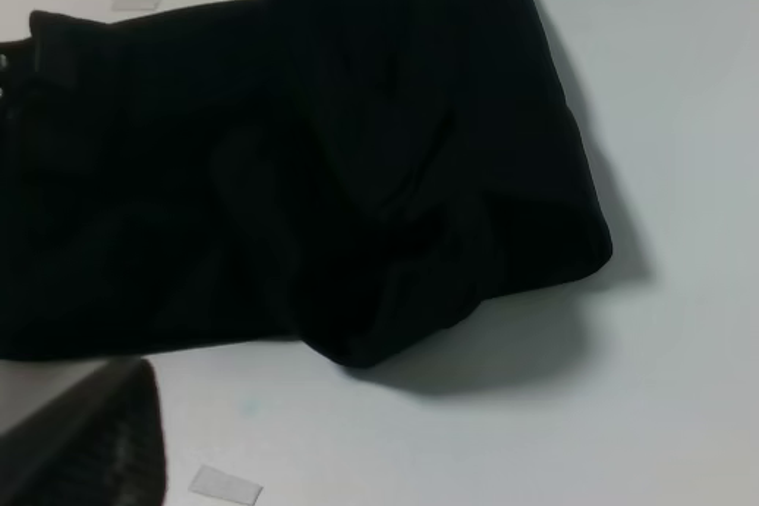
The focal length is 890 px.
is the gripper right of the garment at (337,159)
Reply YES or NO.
YES

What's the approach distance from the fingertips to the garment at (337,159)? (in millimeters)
About 329 millimeters along the axis.

